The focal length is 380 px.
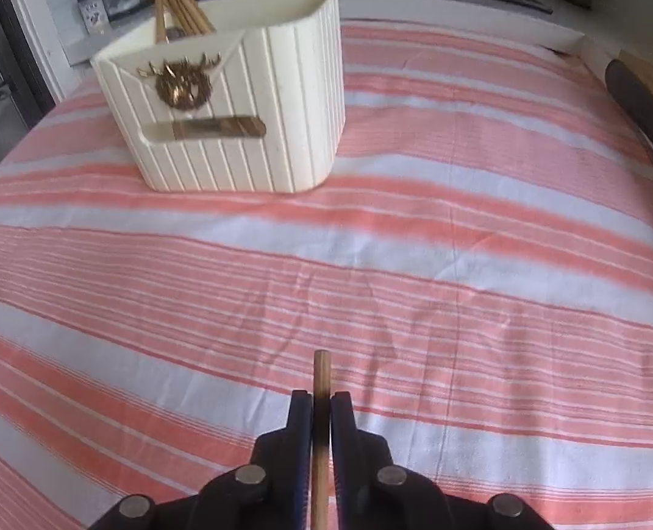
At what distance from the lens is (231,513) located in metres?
0.055

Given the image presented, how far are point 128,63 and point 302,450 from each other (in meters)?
0.235

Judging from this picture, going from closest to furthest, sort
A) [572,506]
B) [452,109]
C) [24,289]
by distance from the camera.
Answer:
1. [572,506]
2. [24,289]
3. [452,109]

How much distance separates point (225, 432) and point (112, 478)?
7.1cm

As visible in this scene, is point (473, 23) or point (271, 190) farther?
point (473, 23)

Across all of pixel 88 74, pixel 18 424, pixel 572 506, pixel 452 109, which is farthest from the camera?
pixel 88 74

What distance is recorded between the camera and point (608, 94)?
383 mm

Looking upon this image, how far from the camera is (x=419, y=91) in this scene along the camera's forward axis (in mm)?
350

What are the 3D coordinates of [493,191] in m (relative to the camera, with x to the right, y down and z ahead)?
(0.122, -0.056, 0.252)

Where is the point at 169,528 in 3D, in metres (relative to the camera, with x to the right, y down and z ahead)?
(-0.031, 0.050, 0.055)

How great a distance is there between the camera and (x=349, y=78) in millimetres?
375

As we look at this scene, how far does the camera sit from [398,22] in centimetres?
50.7

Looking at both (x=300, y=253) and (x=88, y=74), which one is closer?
(x=300, y=253)

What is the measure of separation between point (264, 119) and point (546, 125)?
27.9 cm

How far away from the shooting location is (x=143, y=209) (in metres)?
0.271

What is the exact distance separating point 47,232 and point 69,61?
0.648m

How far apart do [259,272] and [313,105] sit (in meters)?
0.110

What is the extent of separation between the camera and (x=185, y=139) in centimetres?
23.6

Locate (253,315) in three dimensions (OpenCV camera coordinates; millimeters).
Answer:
(-41, 28, 206)

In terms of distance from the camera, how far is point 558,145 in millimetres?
291

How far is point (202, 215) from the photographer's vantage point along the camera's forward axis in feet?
0.846

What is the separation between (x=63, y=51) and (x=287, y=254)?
824 mm

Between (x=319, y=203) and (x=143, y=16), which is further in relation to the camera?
(x=143, y=16)
